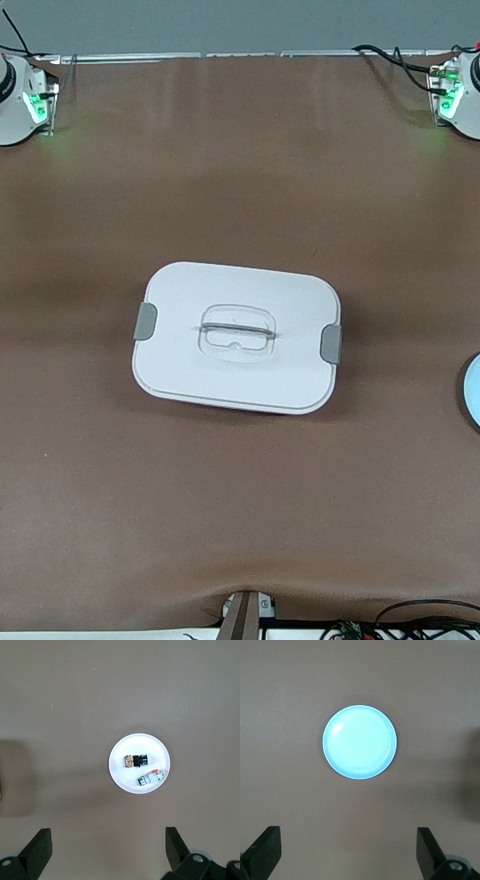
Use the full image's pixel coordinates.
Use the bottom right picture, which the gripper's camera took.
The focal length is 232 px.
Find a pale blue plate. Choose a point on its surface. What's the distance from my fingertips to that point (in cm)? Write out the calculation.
Where the fingertips would meet: at (348, 840), depth ≈ 16.4 cm
Pale blue plate: at (359, 741), depth ≈ 59.4 cm
Ahead = object depth - fingertip depth = 59.4 - 16.4 = 43.0 cm
Right of the fingertips ≈ 0.2 cm
Down from the fingertips ≈ -9.1 cm
Distance = sqrt(ahead^2 + right^2 + down^2) = sqrt(43.0^2 + 0.2^2 + (-9.1)^2) = 44.0 cm
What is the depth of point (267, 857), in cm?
13.0
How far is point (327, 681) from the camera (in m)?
0.589
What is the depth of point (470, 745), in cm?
60.3
